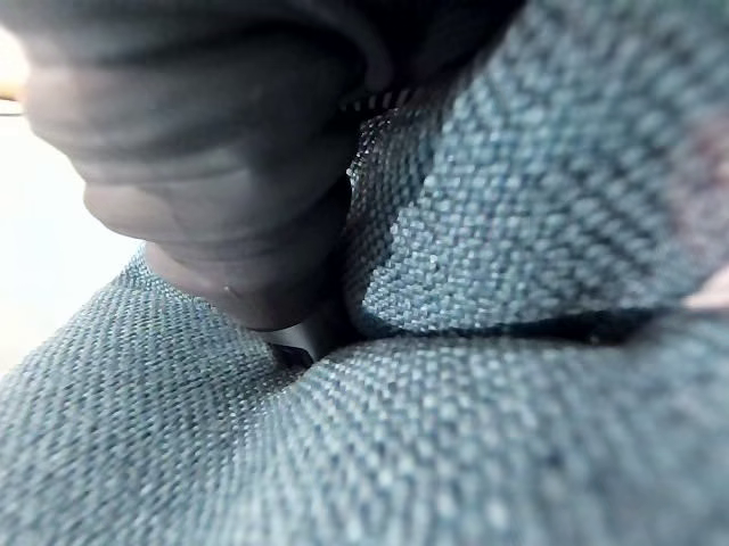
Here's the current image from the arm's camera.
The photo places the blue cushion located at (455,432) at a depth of 1.6 inches.
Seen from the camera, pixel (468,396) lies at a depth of 1.8 inches.
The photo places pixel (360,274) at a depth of 2.4 inches.
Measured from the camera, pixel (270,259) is 2.3 inches away.
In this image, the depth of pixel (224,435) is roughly 2.4 inches.
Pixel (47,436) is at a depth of 2.2 inches.
